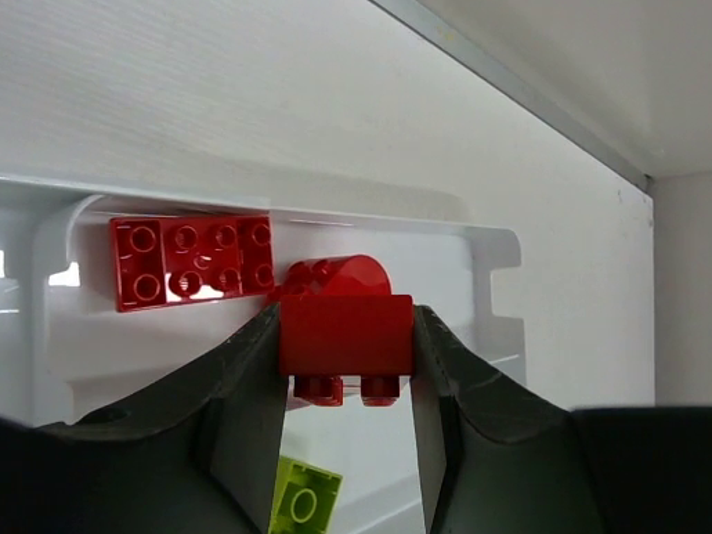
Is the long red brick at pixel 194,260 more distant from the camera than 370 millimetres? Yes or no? No.
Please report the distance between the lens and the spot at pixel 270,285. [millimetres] 217 millimetres.
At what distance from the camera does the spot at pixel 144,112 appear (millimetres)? 213 millimetres.
